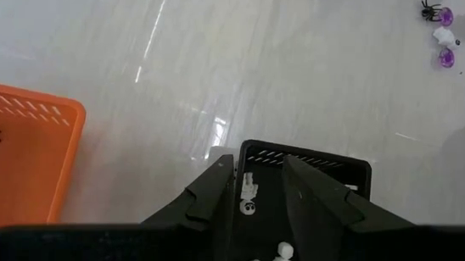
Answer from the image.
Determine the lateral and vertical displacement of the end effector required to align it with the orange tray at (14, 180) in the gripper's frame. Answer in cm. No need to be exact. Left: 17 cm, down: 5 cm.
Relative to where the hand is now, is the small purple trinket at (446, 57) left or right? Right.
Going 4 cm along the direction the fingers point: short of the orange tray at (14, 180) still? Yes.
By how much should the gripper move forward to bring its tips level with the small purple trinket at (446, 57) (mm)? About 249 mm.
